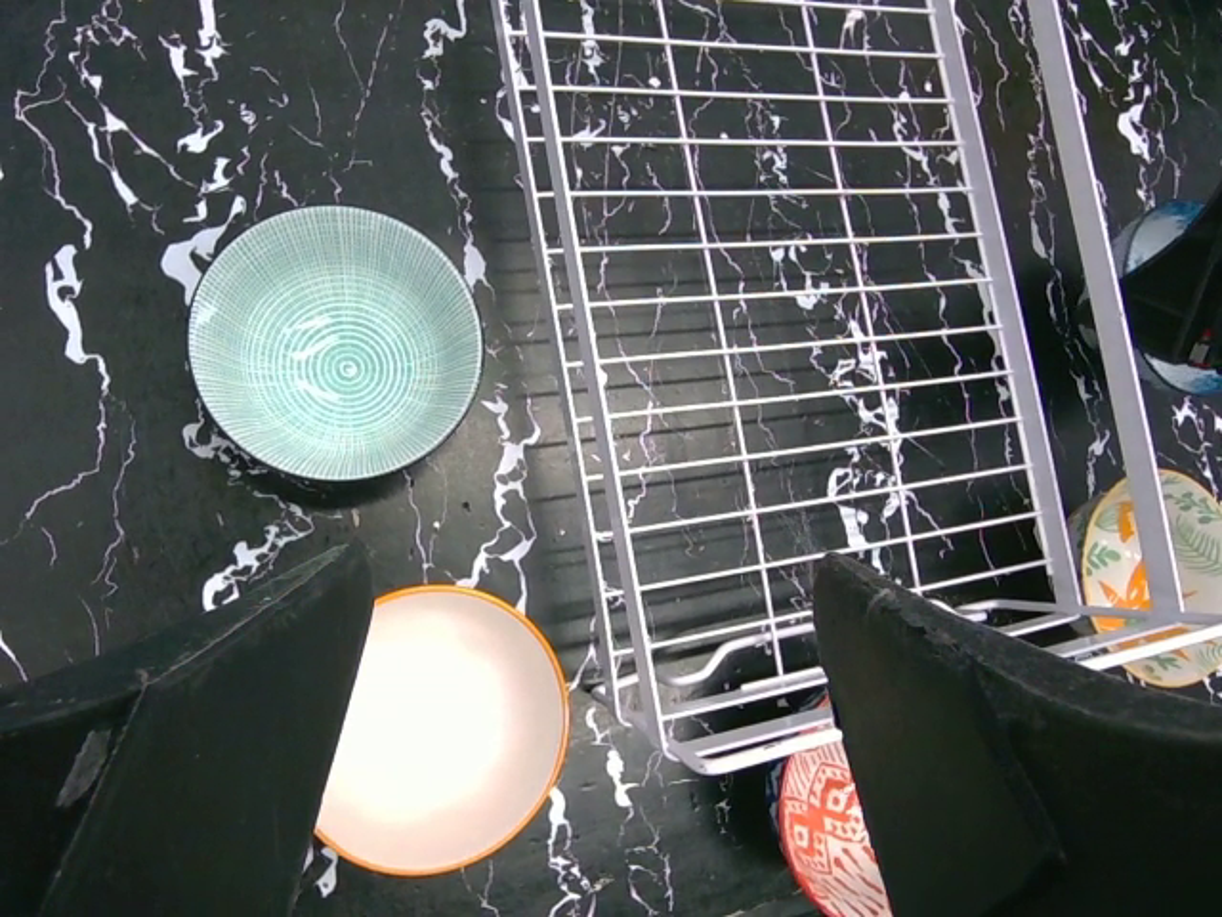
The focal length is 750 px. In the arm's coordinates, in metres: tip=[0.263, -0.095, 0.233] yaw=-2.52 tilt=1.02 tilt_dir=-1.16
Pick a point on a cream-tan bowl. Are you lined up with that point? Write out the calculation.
Cream-tan bowl: at (455, 725)
Spot straight below the gripper: (450, 555)
Gap right in the picture ≈ 0.001 m
Gap up in the picture ≈ -0.074 m
Picture right, in the arm's axes = (cos(yaw), sin(yaw)) = (cos(-2.52), sin(-2.52)) = (-0.813, -0.582)
Picture up, in the arm's axes = (-sin(yaw), cos(yaw)) = (0.582, -0.813)
Move = gap right × picture right + gap up × picture up = 0.001 × (-0.813, -0.582) + (-0.074) × (0.582, -0.813) = (-0.044, 0.060) m
Target = tip + move = (0.263, -0.095) + (-0.044, 0.060) = (0.219, -0.035) m
Distance to move = √((-0.044)² + 0.060²) = 0.074 m
Lined up (within 0.02 m)? 0.074 ≥ 0.02, so no
